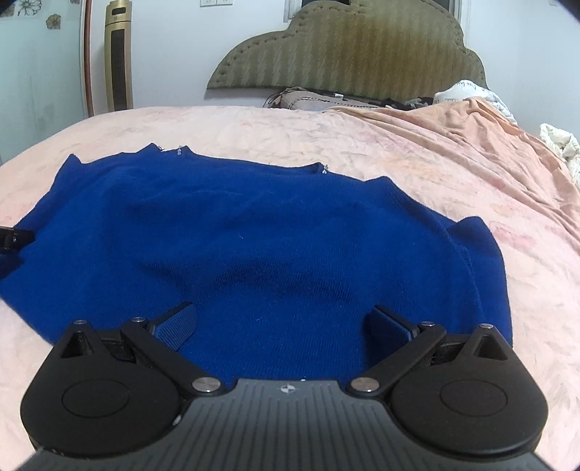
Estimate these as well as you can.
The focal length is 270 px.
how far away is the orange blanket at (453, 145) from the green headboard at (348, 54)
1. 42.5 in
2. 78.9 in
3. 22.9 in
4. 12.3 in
1
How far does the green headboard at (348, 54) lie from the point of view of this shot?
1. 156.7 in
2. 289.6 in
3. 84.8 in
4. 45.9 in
4
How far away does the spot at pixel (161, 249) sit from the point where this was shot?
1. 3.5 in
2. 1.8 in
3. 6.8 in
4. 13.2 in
3
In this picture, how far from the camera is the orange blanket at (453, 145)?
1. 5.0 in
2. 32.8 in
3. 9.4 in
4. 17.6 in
4
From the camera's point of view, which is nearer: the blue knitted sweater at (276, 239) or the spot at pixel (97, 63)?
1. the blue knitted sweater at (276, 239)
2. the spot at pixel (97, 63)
1
